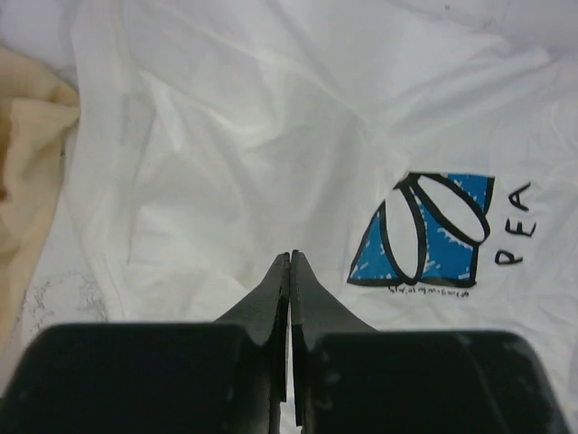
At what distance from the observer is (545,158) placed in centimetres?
32.0

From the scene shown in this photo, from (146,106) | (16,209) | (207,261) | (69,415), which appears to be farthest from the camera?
(207,261)

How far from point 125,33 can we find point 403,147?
0.729 ft

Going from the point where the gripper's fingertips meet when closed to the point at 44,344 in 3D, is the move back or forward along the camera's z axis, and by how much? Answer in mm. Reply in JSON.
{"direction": "back", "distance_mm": 116}

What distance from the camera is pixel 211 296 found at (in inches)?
11.03

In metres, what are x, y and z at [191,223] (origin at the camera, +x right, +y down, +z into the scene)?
(-0.077, 0.004, 0.268)

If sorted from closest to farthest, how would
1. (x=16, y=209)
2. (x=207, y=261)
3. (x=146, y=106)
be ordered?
1. (x=16, y=209)
2. (x=146, y=106)
3. (x=207, y=261)

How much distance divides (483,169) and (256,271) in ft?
0.706

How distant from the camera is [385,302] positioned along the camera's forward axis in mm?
310

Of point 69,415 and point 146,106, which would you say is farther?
point 146,106

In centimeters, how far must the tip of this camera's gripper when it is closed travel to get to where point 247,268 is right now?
13.9

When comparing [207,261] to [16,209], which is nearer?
[16,209]

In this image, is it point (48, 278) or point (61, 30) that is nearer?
point (61, 30)

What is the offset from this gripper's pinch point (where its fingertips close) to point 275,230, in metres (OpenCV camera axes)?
(-0.014, -0.009, 0.132)

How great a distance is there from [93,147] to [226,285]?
13.9cm

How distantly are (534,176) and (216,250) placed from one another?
0.291m

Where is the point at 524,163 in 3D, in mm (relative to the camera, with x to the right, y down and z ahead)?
(208, -50, 316)

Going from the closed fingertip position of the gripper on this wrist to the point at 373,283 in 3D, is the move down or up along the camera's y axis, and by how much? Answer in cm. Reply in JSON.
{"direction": "down", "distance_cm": 3.7}

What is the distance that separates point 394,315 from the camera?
31.4 cm

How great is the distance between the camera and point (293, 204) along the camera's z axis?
0.923 feet

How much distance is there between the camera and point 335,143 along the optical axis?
0.280 meters

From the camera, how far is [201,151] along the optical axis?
0.261m

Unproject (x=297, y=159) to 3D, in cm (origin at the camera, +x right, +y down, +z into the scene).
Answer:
(0.3, -4.6, 27.6)

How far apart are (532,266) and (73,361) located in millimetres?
392

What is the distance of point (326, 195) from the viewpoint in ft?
0.937

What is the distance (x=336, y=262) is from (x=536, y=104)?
225 millimetres

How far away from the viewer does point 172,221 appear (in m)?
0.265
